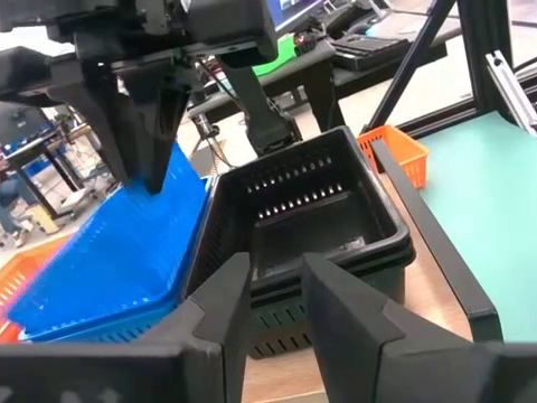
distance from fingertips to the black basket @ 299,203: 22.0 cm
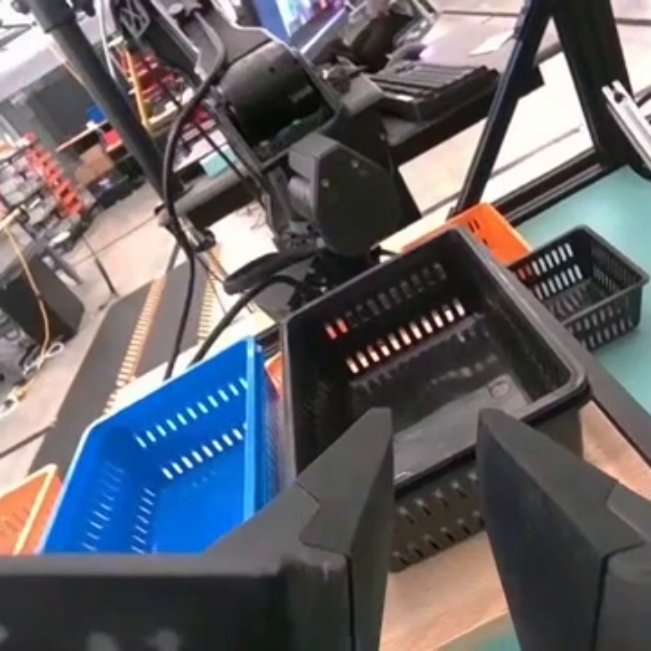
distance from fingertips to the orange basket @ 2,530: 34.0 cm
